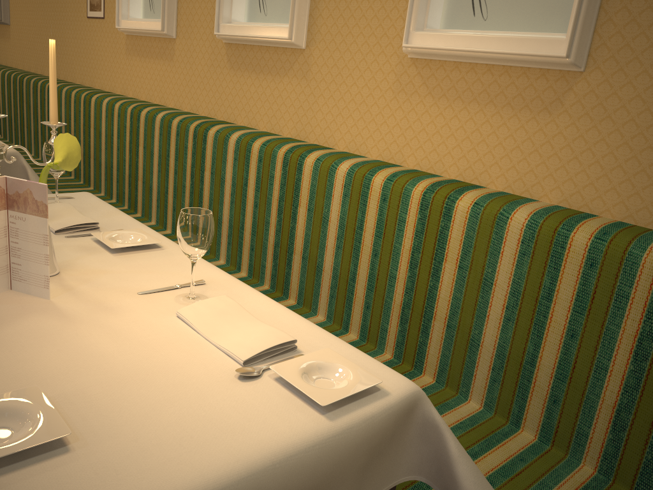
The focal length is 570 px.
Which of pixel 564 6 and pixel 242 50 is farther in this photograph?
pixel 242 50

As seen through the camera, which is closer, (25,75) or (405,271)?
(405,271)

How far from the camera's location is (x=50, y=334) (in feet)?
3.82

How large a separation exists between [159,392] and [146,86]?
310cm

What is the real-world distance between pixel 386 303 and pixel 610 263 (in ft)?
2.70

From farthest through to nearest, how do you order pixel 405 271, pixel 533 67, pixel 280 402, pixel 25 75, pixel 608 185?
pixel 25 75
pixel 405 271
pixel 533 67
pixel 608 185
pixel 280 402

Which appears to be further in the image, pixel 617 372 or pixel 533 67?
pixel 533 67

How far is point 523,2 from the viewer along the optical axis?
6.09 ft

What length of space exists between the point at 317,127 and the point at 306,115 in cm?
9

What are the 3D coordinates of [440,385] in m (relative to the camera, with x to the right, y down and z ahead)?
(0.39, 0.49, 1.96)

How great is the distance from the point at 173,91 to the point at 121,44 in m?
0.78

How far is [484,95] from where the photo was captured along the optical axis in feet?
6.30

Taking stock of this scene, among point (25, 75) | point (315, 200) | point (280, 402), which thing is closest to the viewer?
point (280, 402)

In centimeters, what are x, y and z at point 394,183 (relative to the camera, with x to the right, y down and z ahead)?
(24, -22, 203)

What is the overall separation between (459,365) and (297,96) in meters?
1.43

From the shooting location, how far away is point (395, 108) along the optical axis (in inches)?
86.8

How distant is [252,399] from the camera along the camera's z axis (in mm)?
1021

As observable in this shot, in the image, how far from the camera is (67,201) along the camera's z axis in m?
2.14

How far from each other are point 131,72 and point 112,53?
13.0 inches

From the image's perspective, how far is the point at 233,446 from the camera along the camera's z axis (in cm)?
89

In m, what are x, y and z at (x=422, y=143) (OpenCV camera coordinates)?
(0.36, -0.38, 2.13)

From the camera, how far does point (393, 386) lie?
1122 mm

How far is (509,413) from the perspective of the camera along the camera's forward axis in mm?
1776
